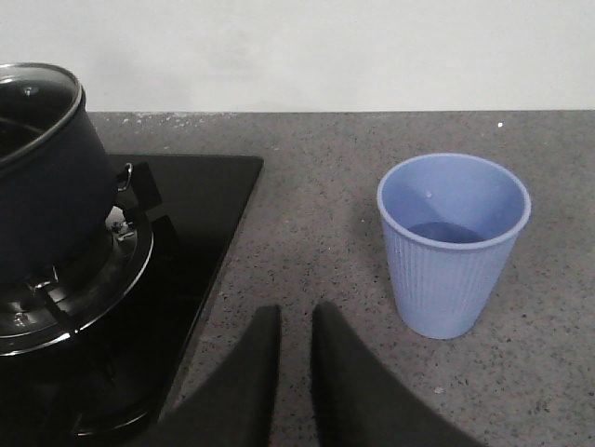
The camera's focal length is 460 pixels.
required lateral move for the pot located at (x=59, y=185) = left
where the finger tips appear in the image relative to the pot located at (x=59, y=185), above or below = below
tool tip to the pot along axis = 182 millimeters
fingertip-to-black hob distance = 55 millimeters
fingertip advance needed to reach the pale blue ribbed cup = 177 millimeters
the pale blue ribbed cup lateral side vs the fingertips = right
